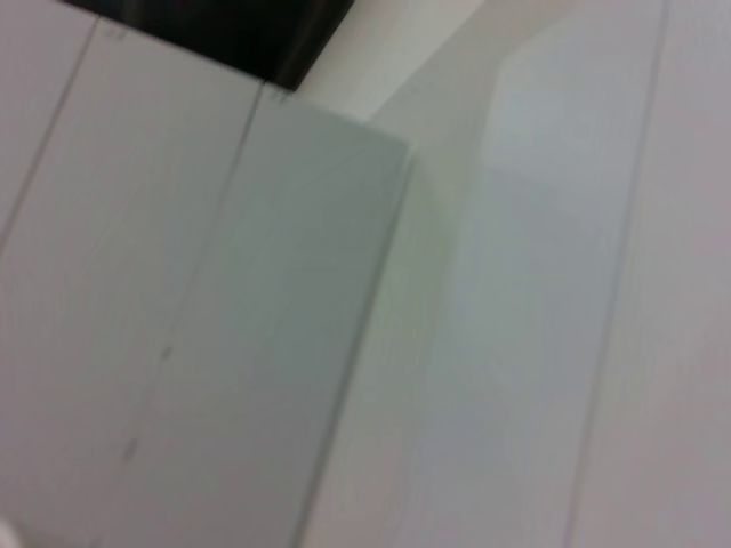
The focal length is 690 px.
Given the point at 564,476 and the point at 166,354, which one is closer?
the point at 564,476

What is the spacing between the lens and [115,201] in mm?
1381

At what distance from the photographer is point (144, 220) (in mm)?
1387

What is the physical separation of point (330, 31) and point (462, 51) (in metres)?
1.699

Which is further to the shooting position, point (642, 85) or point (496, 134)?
point (496, 134)

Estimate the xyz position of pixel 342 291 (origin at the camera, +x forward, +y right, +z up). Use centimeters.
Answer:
(145.2, -6.5, -3.2)

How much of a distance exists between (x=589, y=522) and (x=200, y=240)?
98.5cm

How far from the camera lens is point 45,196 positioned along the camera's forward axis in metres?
1.356

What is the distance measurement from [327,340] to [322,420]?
16.1cm

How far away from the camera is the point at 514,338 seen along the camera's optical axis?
0.856 metres

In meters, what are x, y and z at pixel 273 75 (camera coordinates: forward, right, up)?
(3.599, -0.516, 1.042)

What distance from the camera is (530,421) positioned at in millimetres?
774

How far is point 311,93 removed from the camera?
2945 millimetres

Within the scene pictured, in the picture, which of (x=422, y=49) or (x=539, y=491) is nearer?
(x=539, y=491)

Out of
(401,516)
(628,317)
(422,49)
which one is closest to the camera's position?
(628,317)

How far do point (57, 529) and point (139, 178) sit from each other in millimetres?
679

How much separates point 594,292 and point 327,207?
0.820 m

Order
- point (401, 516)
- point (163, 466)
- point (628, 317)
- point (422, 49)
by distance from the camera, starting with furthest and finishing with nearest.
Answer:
point (422, 49), point (163, 466), point (401, 516), point (628, 317)

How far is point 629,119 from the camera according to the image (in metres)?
0.786

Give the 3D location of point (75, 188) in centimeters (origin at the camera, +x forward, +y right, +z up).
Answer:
(137.0, -58.3, 17.3)

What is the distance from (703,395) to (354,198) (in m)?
1.002

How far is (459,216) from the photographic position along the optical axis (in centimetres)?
113.7

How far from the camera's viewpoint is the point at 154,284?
1.370m
